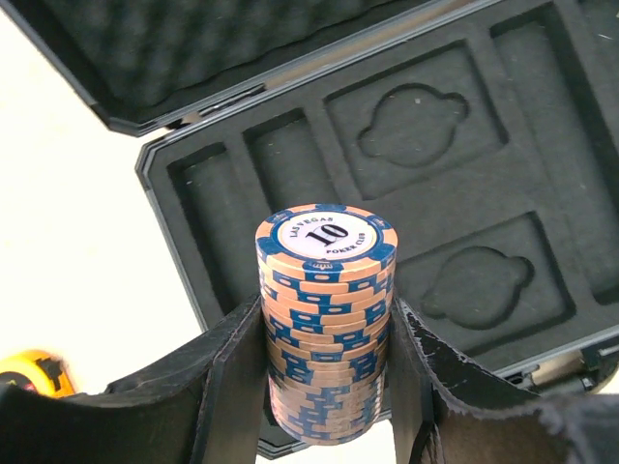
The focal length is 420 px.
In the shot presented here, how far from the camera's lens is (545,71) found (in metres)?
0.24

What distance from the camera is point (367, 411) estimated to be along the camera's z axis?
0.106 feet

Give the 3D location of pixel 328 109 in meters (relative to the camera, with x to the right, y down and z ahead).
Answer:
(0.012, -0.074, 0.253)

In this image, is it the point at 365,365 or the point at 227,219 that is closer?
the point at 365,365

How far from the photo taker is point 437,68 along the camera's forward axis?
24.5 centimetres

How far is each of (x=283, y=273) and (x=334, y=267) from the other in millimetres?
13

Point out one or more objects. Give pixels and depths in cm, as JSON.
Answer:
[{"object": "moulded tray", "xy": [555, 164], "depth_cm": 24.2}]

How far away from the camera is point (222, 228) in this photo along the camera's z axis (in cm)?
27.4

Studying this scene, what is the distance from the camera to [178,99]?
259 mm

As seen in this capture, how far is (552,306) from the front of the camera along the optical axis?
237 millimetres

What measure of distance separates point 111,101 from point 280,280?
202mm

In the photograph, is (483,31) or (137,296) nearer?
(483,31)

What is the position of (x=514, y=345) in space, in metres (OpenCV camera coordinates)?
(0.120, 0.067, 0.232)

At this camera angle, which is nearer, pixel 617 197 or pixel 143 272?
pixel 617 197

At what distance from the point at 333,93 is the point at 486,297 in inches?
6.17

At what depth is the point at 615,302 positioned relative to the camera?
0.22 metres

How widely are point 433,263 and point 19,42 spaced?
0.34 m

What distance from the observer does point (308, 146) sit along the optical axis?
0.26m
